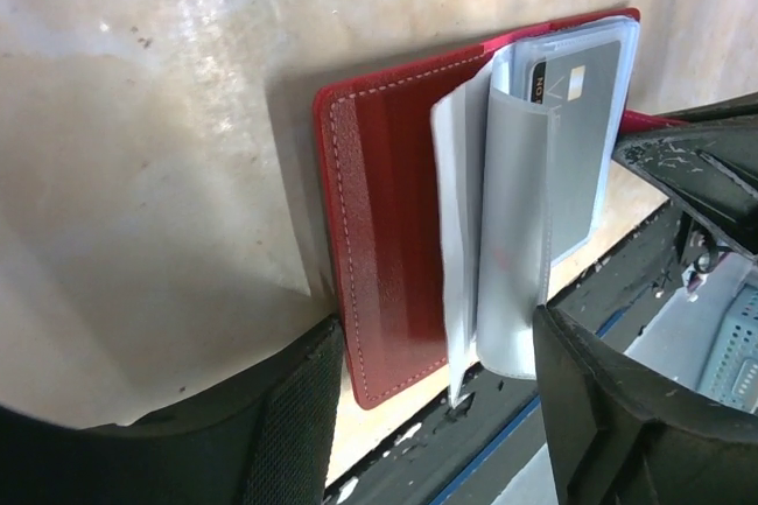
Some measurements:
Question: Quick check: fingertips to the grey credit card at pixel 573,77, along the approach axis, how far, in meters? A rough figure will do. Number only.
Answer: 0.08

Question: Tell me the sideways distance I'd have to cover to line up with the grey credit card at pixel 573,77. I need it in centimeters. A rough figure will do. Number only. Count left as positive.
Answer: -4

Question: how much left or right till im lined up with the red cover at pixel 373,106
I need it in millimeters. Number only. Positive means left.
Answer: +18

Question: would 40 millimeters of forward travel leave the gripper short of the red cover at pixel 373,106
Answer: Nope.

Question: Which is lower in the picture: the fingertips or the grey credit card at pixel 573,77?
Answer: The fingertips.

